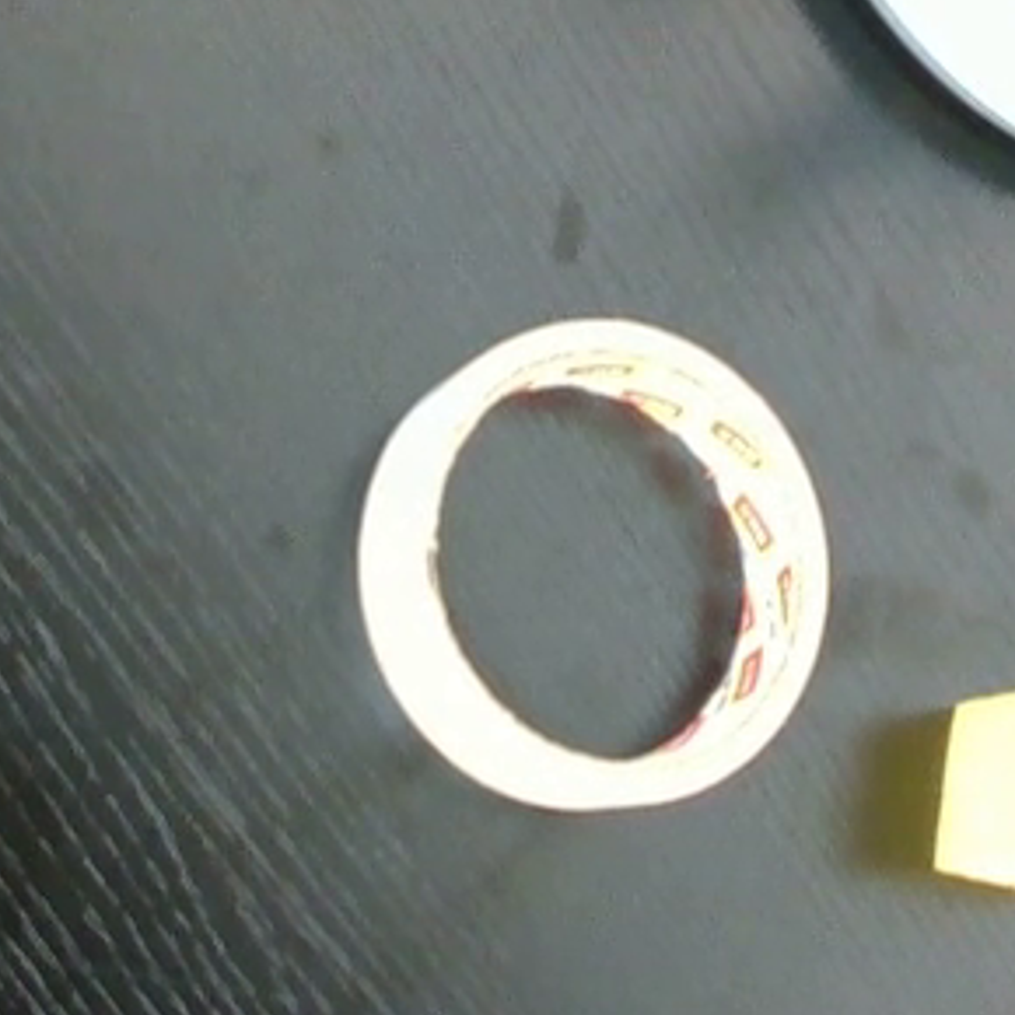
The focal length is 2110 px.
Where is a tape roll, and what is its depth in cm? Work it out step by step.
Pixel: (638, 365)
Opposite edges: (573, 322), (613, 807)
Apparent size = √((613 − 573)² + (807 − 322)²) = 487 px
Real size ≈ 10.0 cm
Distance = focal length × real size / apparent size = 2110 × 10.0 / 487 = 43.3 cm
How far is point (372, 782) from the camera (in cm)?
43.1
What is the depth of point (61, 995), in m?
0.402
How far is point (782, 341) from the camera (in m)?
0.478
